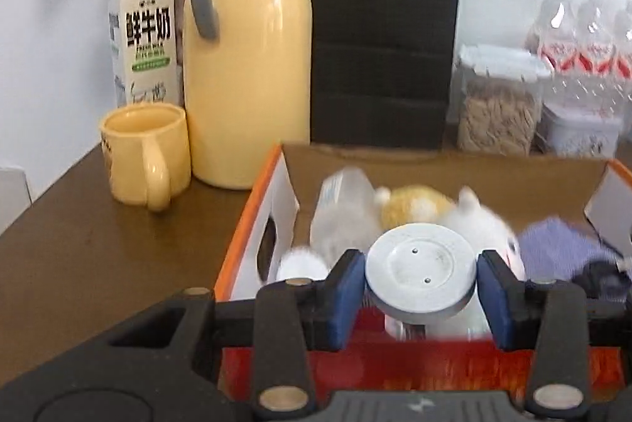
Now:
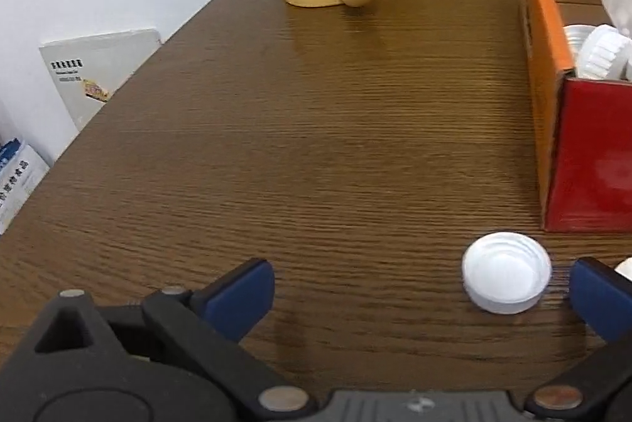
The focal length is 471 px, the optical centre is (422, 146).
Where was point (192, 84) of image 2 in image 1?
[38, 260]
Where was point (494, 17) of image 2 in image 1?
hidden
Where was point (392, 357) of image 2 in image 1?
out of view
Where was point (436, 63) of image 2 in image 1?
[201, 268]
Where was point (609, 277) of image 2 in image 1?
on the gripper
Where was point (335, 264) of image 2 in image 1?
hidden
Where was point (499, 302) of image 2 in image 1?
out of view
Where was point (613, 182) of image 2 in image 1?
hidden
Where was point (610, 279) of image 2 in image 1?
on the gripper
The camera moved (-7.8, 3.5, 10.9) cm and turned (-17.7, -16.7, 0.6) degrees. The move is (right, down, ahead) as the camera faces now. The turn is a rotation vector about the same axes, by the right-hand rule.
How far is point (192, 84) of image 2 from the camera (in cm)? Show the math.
Match in image 1: (38, 260)
Lens distortion: too large to triangulate
Depth by eye ≈ 28.4 cm
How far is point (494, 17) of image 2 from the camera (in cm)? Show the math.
Match in image 1: hidden, so can't triangulate
Depth by eye ≈ 32.2 cm
